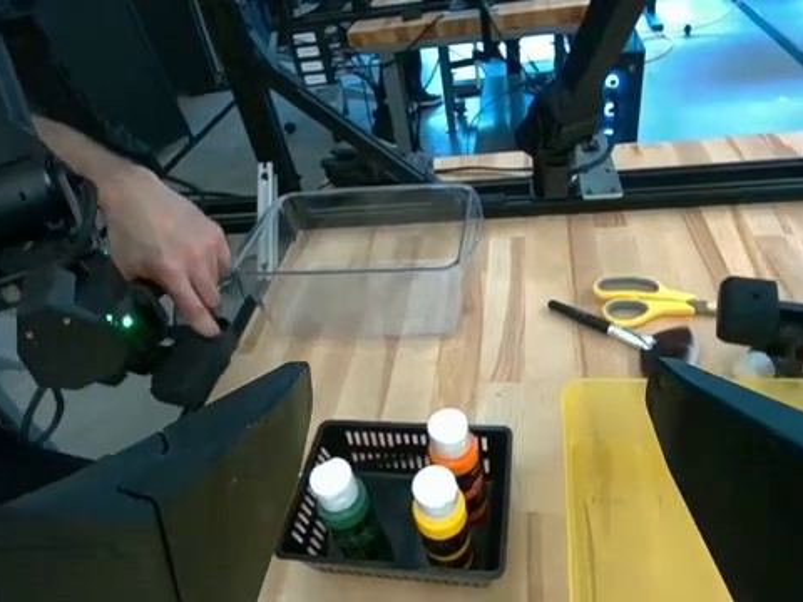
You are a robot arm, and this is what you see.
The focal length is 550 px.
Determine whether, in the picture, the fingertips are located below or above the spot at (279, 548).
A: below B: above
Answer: B
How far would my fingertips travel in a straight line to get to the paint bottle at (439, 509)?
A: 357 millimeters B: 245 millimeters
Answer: B
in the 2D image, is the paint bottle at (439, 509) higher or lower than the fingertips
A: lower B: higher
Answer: A
